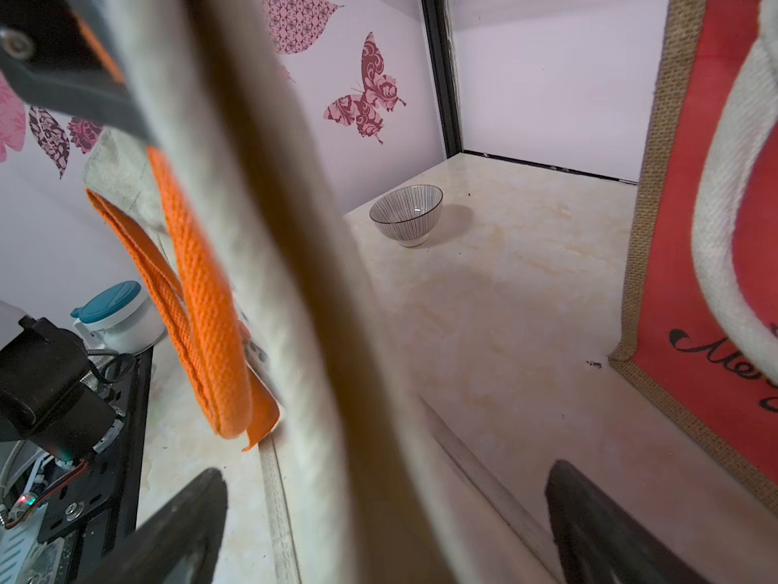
the bag seen at (770, 270) left/right from fingers (centimeters)	20 right
the bag seen at (770, 270) forward distance from tips along the gripper's axis (centimeters)	10
the bag seen at (770, 270) up/down from approach axis (gripper frame) (centimeters)	2 up
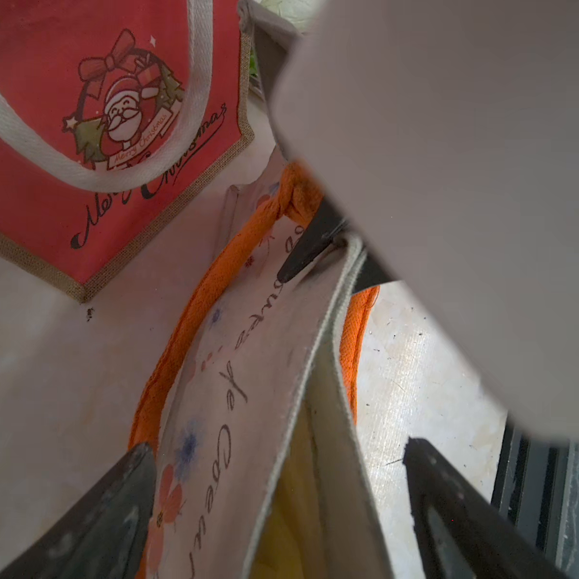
the orange strap seen at (236, 254) left/right from fingers (centimeters)	2 left
the orange strap seen at (236, 254) forward distance from tips along the gripper's axis (centimeters)	10
the orange strap seen at (236, 254) up/down from approach axis (gripper frame) (centimeters)	2 up
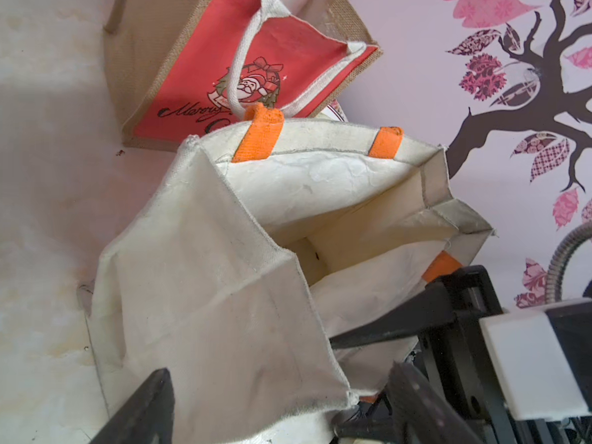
the bag seen at (193, 23) left/right from fingers (centimeters)	8 left
the orange strap seen at (267, 119) forward distance from tips along the gripper's axis (centimeters)	17
the bag seen at (193, 23) up/down from approach axis (gripper frame) (centimeters)	8 up
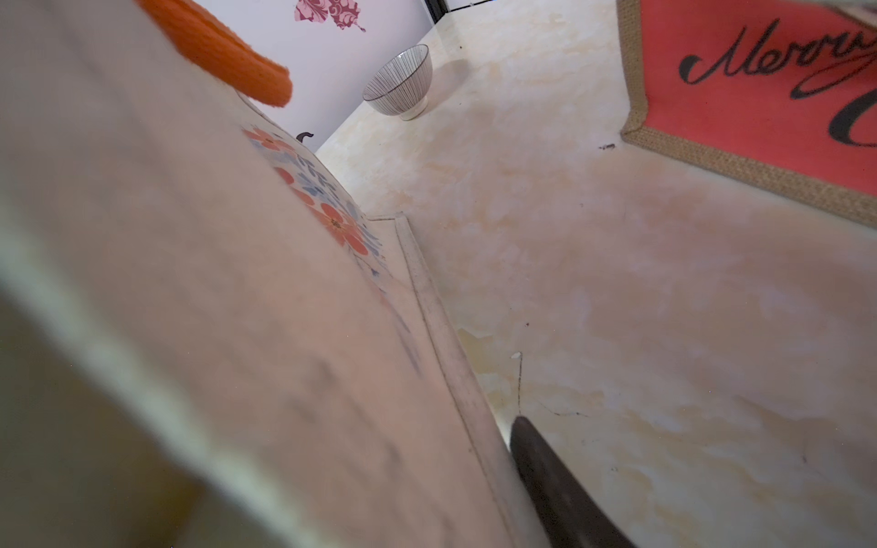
the bowl seen at (397, 88) left/right from fingers (centimeters)	4 left
the bowl seen at (397, 88) forward distance from tips along the gripper's axis (centimeters)	40
the bowl seen at (397, 88) up/down from approach axis (gripper frame) (centimeters)	10 up
